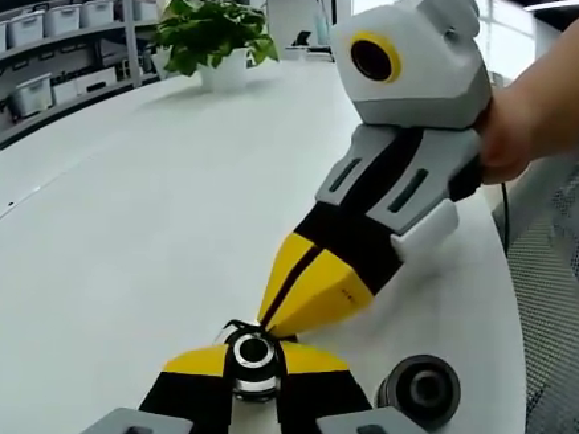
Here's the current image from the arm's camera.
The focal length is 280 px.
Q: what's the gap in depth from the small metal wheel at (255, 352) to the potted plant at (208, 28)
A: The potted plant at (208, 28) is farther by 462 mm.
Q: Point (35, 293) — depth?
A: Around 149 mm.
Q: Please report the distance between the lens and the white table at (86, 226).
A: Somewhere near 222 mm.
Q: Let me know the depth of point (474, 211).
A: I'd estimate 254 mm.
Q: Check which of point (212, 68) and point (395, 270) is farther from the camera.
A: Point (212, 68), it's more distant.
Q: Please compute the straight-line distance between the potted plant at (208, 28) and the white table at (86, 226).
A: It comes to 620 mm.
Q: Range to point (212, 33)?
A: Maybe 599 mm.
